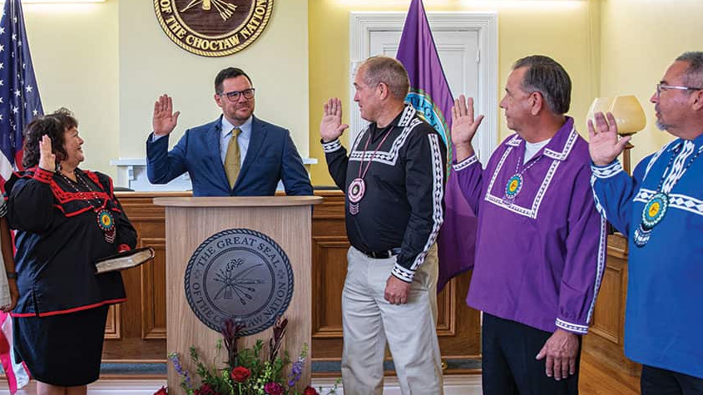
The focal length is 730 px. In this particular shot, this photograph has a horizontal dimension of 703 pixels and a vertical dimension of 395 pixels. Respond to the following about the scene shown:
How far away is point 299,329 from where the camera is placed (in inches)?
97.0

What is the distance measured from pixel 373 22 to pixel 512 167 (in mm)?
3937

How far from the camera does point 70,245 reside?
236cm

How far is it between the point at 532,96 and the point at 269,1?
151 inches

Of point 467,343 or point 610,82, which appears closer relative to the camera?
point 467,343

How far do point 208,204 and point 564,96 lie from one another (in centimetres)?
112

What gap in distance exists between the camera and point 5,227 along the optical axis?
2.28 m

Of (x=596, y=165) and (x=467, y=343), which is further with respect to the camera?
(x=467, y=343)

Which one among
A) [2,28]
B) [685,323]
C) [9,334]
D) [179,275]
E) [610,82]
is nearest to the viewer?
[685,323]

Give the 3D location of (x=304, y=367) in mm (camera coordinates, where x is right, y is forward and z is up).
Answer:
(-159, 2456, -575)

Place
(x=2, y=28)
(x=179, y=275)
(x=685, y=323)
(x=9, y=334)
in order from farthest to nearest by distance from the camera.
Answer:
(x=2, y=28)
(x=9, y=334)
(x=179, y=275)
(x=685, y=323)

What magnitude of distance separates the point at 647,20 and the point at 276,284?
13.5 feet

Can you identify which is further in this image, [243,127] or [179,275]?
[243,127]

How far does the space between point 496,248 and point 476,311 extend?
146 centimetres

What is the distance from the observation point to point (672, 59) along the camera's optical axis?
5036 millimetres

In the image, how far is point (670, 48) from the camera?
511 cm

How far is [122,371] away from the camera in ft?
10.8

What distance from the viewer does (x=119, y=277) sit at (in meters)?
2.49

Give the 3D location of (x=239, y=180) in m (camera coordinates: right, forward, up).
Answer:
(-0.46, 2.94, 0.07)

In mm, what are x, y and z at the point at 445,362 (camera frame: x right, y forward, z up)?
(432, 3453, -771)

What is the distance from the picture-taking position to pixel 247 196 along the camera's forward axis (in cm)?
256

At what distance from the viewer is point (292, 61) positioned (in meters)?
5.54

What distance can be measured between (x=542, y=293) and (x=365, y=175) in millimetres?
736
